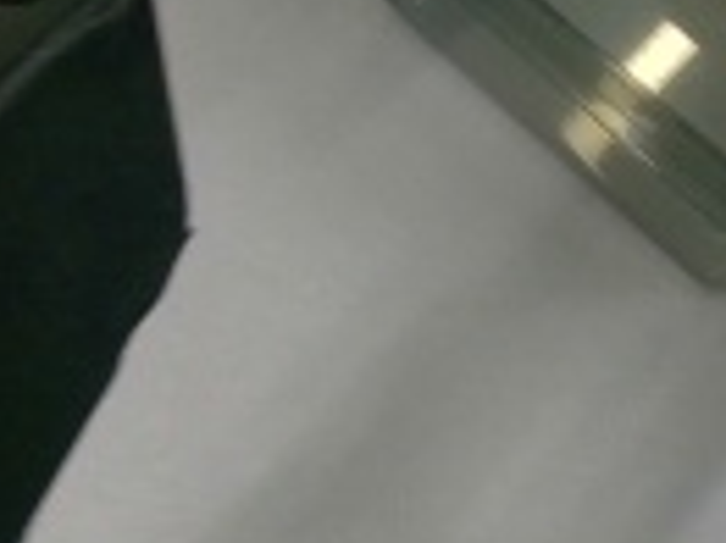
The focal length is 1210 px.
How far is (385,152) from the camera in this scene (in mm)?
167

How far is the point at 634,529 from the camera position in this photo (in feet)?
0.486

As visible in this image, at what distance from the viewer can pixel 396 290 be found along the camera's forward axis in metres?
0.161

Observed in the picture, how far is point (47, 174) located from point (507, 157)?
0.089m

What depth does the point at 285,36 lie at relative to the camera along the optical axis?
174mm

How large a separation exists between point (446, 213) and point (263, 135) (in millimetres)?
28

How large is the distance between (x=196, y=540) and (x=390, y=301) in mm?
37

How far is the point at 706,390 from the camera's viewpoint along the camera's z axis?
5.97 inches

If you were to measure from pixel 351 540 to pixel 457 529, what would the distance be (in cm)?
1.3

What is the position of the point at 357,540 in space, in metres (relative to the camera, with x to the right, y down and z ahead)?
(0.000, 0.032, 0.152)

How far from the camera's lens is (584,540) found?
0.487 ft

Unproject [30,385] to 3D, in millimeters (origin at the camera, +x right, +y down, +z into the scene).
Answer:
(-21, 7, 85)

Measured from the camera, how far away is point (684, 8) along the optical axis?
166 mm

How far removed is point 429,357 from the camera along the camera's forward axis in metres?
0.158

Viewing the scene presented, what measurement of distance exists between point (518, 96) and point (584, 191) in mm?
16

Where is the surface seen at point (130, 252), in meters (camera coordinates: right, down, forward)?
(-0.017, -0.002, 0.098)

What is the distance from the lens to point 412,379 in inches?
6.19
